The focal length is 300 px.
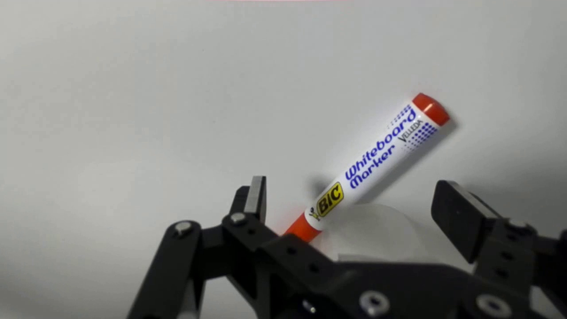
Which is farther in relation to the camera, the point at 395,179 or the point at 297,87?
the point at 395,179

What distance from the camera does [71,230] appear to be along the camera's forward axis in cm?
22.7

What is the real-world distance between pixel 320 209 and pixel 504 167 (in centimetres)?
11.6

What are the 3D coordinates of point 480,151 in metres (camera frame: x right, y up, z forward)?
(0.120, 0.004, 0.181)

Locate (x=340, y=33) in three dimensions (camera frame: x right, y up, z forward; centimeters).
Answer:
(3.0, 6.2, 14.9)

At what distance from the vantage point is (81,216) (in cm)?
21.9

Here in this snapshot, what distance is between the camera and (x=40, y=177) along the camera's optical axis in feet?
0.661

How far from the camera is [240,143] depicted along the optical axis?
18.3 cm

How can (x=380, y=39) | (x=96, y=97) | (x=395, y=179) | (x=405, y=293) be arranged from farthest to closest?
1. (x=395, y=179)
2. (x=96, y=97)
3. (x=380, y=39)
4. (x=405, y=293)

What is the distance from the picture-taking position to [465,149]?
0.181m

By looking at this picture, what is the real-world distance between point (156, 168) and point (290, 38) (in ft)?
0.381

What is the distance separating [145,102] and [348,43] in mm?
115

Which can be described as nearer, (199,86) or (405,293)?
(405,293)

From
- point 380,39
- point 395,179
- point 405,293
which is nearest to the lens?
point 405,293

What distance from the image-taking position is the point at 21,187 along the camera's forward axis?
20.7cm

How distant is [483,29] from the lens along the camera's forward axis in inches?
5.76

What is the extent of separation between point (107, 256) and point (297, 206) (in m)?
0.160

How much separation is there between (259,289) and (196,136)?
108 mm

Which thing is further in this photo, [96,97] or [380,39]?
[96,97]

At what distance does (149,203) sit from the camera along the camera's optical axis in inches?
8.27

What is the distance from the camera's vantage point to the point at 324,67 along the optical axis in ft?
0.518

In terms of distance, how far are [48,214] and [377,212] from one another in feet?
0.763

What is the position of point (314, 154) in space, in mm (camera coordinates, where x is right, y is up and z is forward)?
(22, 3, 185)
